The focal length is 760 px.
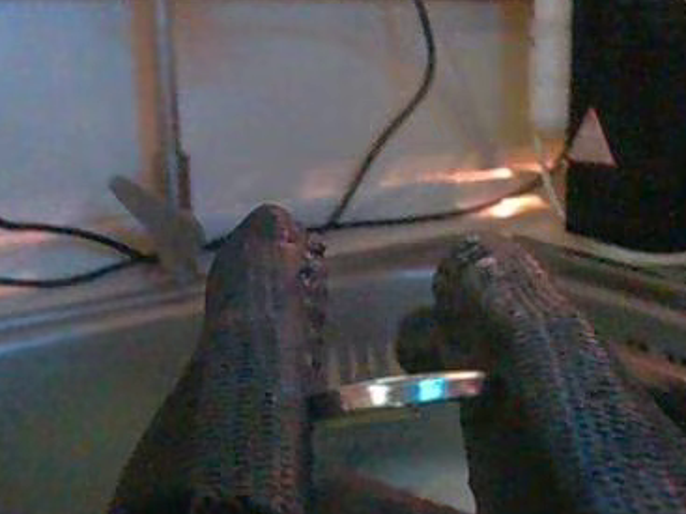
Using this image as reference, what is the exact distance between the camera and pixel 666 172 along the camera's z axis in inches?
20.84

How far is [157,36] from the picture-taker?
0.482 meters

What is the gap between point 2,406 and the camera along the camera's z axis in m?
0.432

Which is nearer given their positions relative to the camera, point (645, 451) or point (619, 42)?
point (645, 451)

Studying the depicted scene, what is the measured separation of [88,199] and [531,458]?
0.502 meters

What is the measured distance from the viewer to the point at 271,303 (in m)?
0.081

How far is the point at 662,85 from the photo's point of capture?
518 millimetres

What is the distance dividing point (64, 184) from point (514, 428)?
494 mm

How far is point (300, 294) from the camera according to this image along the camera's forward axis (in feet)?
0.279

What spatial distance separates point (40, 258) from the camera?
0.509 meters

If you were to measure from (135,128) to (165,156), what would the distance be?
42 mm

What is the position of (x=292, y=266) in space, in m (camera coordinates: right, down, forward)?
(-0.006, 0.001, 0.090)

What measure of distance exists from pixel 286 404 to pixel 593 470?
0.085ft

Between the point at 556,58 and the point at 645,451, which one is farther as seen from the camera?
the point at 556,58

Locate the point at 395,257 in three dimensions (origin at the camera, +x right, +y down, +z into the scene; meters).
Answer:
(0.039, 0.001, 0.578)

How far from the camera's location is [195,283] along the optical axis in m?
0.516

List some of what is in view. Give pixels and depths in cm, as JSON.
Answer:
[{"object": "thin metal utensil", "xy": [393, 393], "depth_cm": 7.3}]

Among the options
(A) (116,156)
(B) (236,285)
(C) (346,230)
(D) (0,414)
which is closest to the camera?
(B) (236,285)
